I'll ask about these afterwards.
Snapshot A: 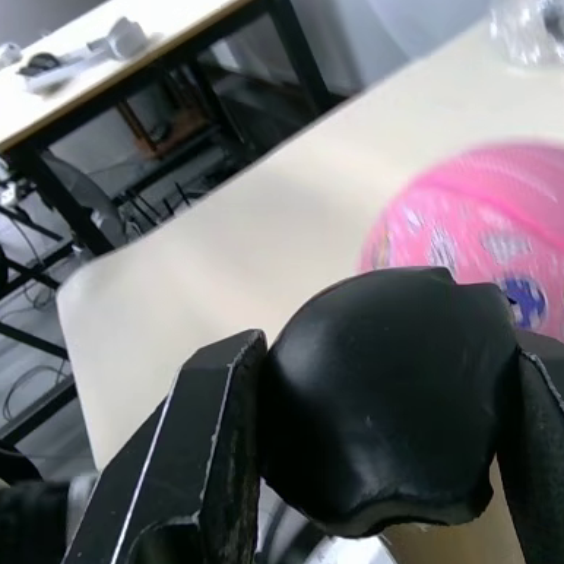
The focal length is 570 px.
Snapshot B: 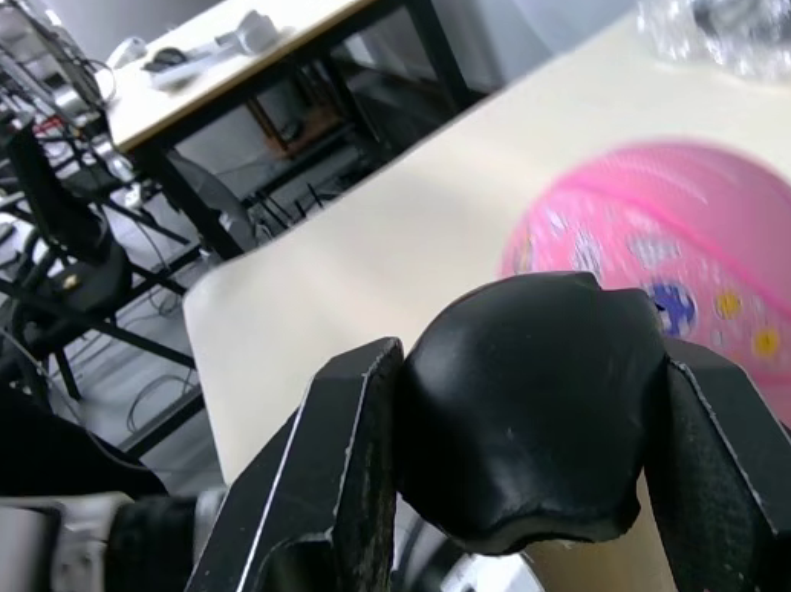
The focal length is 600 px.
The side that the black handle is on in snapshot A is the right.
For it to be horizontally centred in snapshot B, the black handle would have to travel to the left.
